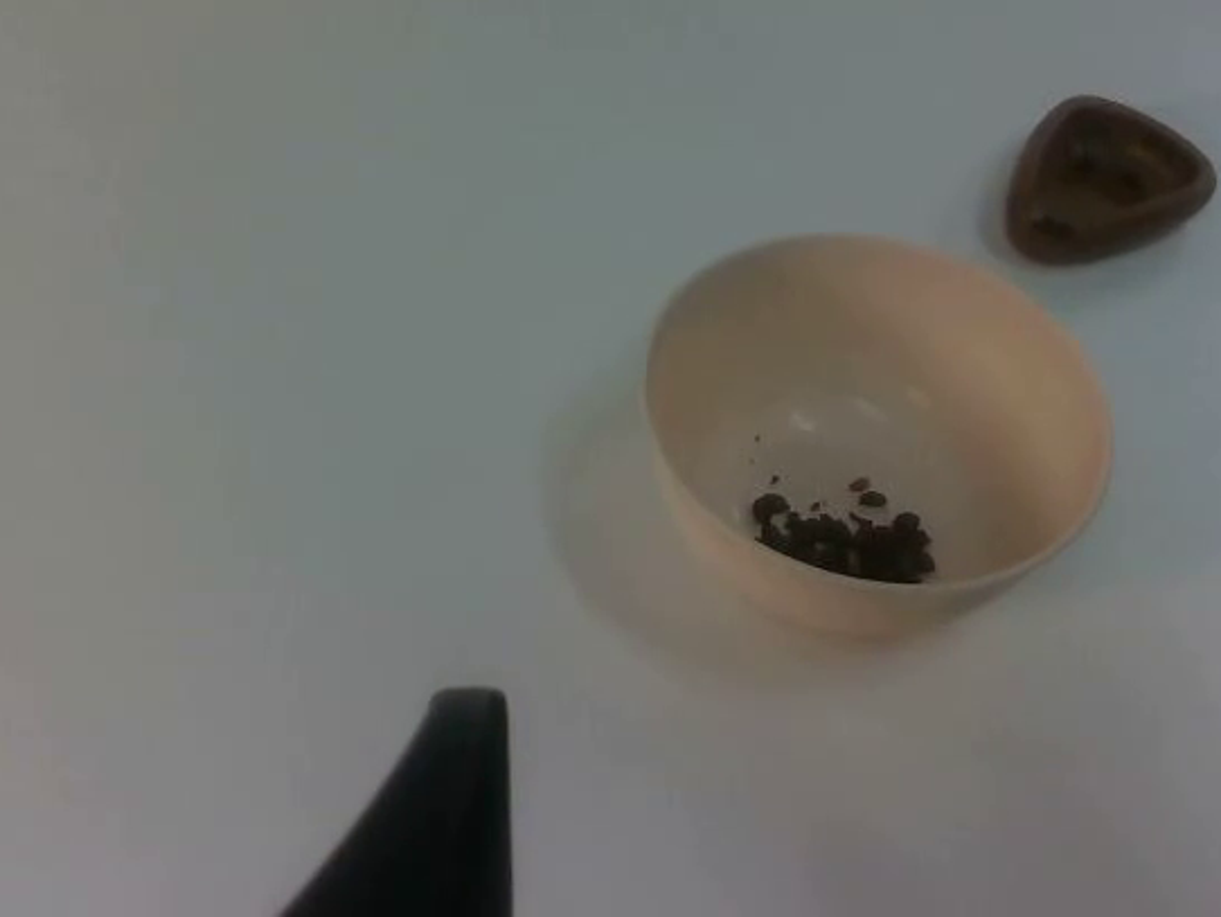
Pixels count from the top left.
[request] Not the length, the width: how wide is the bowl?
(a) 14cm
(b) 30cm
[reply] a
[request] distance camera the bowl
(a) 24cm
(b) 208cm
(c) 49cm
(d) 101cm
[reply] c
